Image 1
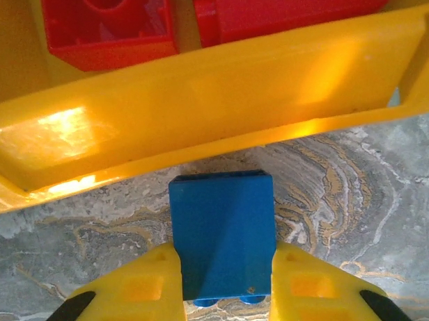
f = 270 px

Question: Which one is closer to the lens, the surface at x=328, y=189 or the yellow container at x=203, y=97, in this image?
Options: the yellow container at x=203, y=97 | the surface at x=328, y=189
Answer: the yellow container at x=203, y=97

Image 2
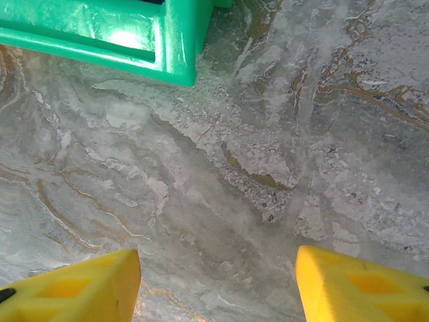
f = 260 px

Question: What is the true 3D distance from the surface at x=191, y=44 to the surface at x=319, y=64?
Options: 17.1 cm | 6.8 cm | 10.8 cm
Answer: 6.8 cm

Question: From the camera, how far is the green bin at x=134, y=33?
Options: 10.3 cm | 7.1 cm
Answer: 10.3 cm

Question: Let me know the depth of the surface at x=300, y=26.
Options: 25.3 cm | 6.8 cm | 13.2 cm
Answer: 13.2 cm

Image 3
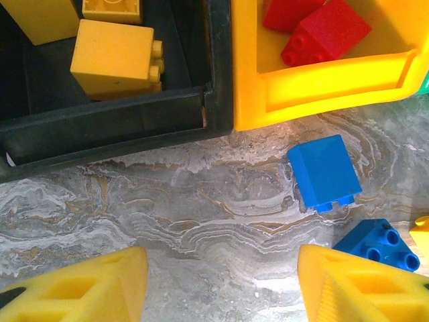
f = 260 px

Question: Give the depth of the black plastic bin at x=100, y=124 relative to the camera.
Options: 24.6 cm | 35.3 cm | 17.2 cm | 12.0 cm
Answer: 12.0 cm

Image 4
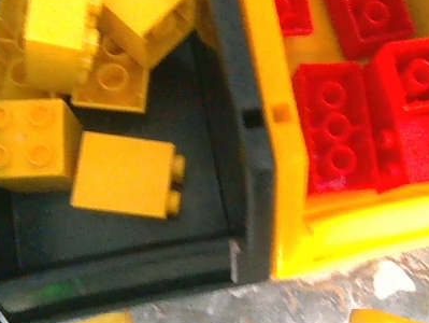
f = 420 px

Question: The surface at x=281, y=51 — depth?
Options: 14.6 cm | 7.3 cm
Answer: 14.6 cm

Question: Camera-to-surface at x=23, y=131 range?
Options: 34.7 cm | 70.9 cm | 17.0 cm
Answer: 17.0 cm

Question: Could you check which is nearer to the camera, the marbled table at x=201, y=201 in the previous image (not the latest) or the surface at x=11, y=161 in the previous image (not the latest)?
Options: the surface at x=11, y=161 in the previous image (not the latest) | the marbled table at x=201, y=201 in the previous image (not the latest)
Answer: the surface at x=11, y=161 in the previous image (not the latest)

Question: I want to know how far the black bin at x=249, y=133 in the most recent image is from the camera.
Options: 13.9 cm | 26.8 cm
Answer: 13.9 cm

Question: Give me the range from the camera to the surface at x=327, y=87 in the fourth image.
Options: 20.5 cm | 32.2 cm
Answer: 20.5 cm

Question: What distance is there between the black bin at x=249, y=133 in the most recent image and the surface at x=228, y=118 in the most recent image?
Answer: 1.9 cm

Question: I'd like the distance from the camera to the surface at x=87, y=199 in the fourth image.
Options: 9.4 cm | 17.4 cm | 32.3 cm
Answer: 17.4 cm

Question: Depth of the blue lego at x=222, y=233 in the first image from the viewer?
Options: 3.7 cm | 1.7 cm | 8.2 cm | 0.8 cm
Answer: 8.2 cm

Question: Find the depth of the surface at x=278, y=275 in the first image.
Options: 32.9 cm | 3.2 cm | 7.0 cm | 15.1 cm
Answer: 7.0 cm

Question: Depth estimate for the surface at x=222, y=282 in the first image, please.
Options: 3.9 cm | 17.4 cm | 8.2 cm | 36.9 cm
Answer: 8.2 cm

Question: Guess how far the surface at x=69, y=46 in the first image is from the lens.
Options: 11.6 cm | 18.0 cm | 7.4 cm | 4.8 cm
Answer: 7.4 cm

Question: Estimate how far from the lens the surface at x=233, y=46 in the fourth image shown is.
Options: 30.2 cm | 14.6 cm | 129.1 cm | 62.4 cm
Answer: 14.6 cm

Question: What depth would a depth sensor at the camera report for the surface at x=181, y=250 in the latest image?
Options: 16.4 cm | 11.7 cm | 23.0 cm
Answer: 16.4 cm

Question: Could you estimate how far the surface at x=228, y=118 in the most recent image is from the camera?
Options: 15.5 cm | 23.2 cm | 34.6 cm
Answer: 15.5 cm

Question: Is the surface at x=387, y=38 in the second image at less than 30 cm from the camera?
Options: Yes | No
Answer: Yes

